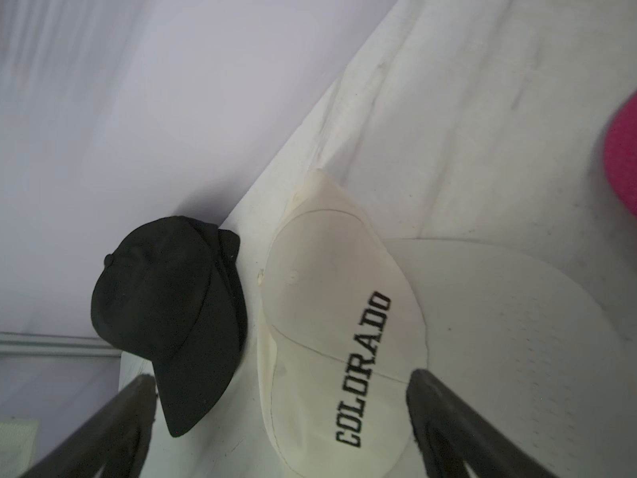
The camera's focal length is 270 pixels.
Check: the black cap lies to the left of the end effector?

Yes

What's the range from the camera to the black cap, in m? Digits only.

0.303

